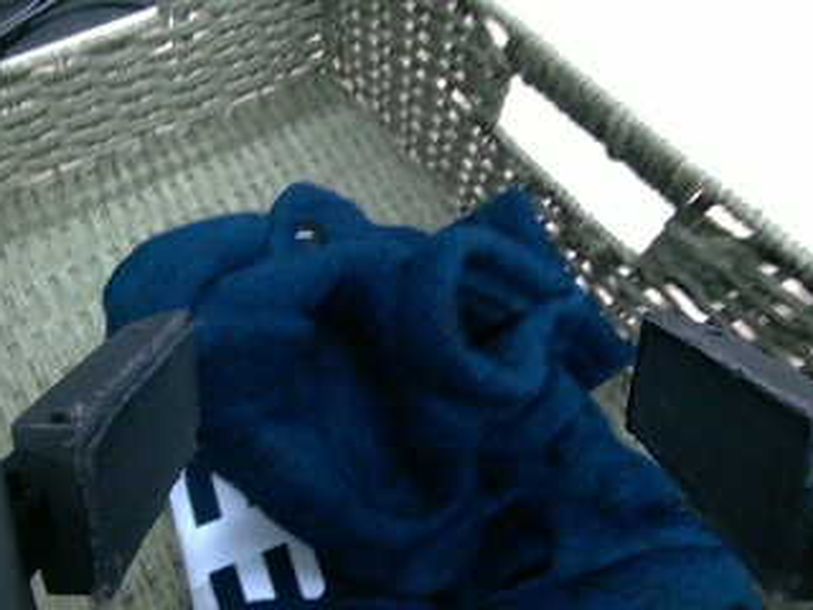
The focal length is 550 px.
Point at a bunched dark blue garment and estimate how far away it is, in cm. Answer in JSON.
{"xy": [425, 382], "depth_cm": 16.1}
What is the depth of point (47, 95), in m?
0.270
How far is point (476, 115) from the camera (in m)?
0.242
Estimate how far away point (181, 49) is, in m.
0.288
